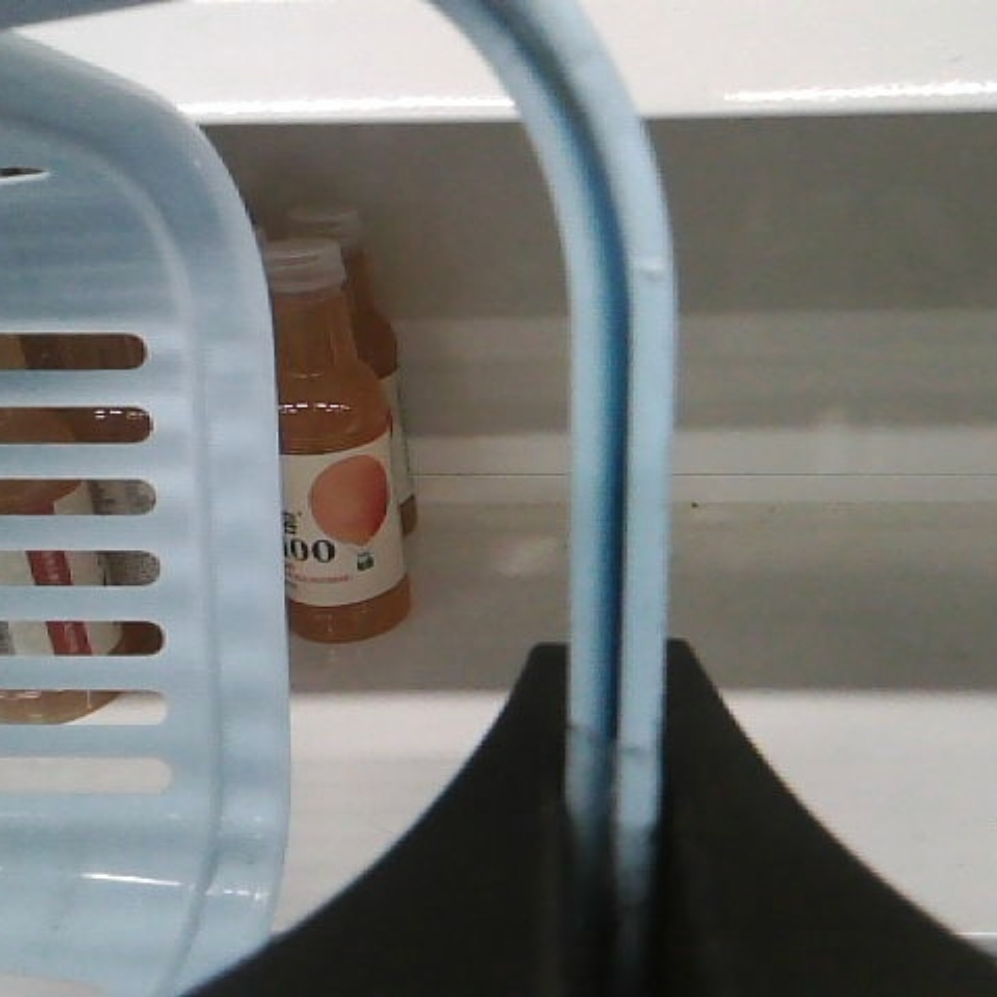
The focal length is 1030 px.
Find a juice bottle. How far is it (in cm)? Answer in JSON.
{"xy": [333, 447], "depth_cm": 51.3}
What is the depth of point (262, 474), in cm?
23.5
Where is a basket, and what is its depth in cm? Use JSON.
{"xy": [237, 561], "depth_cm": 23.8}
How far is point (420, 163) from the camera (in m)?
0.594
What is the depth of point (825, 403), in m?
0.634
